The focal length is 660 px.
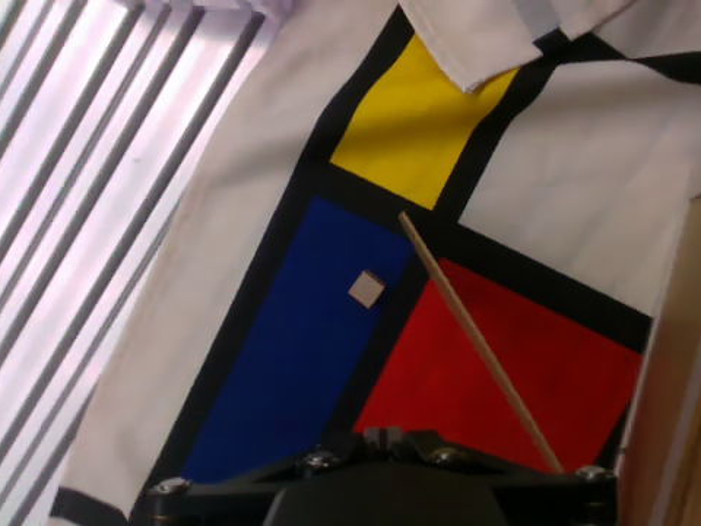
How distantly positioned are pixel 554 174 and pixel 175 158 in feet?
0.931

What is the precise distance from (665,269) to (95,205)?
430 mm

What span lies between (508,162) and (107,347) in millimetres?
343

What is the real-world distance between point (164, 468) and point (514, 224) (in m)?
0.336

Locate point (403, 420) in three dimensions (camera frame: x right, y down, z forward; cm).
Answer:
(4.1, 12.1, 51.0)

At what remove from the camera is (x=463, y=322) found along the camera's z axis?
1.600 feet

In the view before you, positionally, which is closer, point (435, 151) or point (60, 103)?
point (435, 151)

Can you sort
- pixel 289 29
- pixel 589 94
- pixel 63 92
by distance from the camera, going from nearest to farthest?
pixel 589 94, pixel 289 29, pixel 63 92

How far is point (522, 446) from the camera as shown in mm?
497

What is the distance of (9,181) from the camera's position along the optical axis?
1.750 ft

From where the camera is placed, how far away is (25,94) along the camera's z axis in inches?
20.60

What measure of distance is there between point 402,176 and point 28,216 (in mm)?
293

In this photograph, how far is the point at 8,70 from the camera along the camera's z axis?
0.523 m

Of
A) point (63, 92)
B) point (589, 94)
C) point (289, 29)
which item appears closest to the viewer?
point (589, 94)

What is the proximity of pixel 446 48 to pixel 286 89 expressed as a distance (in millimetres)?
119

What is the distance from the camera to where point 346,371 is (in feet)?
1.679

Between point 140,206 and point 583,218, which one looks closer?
point 583,218

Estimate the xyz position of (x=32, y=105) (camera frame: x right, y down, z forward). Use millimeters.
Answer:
(-242, -120, 523)

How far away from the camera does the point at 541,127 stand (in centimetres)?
46.4

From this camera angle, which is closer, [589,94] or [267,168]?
[589,94]

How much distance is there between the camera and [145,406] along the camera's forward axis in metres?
0.538

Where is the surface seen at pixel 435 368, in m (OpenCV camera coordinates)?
(0.065, 0.081, 0.502)

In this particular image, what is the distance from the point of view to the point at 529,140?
47.0cm
